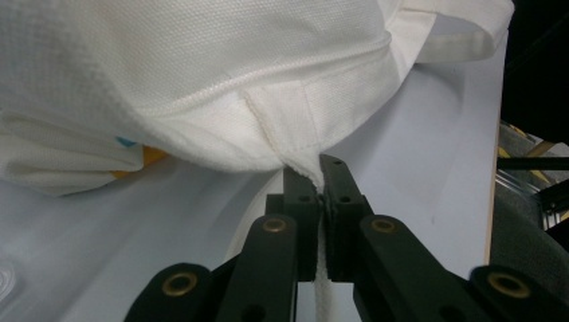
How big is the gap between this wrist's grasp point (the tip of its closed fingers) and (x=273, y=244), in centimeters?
5.1

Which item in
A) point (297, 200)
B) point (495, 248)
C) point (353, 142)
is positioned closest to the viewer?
point (297, 200)

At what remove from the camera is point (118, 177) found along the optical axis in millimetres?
135

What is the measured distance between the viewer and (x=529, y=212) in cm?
137.7

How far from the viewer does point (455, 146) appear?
8.97 inches

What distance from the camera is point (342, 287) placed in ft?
0.450

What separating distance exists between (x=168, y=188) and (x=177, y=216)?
0.64 inches

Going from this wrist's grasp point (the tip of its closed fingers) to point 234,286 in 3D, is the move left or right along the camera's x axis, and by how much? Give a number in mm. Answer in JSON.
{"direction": "left", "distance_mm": 19}

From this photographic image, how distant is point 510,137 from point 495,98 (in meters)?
1.803

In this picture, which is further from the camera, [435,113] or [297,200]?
[435,113]

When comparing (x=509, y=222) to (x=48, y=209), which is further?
(x=509, y=222)

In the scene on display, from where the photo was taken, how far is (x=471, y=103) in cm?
26.7

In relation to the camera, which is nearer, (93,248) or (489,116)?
(93,248)

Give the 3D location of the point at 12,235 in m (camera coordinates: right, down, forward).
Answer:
(-0.112, 0.031, 0.120)

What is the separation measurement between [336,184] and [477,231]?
15.3 cm

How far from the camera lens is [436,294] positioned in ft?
0.167

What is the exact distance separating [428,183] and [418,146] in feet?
0.100

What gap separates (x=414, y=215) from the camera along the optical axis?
0.180 metres

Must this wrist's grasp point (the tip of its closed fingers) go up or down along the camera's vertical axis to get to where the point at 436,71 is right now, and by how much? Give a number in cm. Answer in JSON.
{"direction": "up", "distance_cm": 9.3}

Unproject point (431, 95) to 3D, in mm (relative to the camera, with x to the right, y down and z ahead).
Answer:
(129, -57, 255)

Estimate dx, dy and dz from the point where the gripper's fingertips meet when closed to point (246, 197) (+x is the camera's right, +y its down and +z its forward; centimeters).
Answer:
(-3.0, 1.2, 4.2)

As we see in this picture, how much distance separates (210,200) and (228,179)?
16mm

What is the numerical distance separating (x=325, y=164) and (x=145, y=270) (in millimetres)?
91

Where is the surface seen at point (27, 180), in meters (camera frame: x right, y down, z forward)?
(-0.102, 0.008, 0.115)

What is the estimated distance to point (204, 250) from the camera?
13.7cm

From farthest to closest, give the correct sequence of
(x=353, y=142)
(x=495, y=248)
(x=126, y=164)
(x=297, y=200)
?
(x=495, y=248) > (x=353, y=142) > (x=126, y=164) > (x=297, y=200)

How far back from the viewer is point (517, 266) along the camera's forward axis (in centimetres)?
35.0
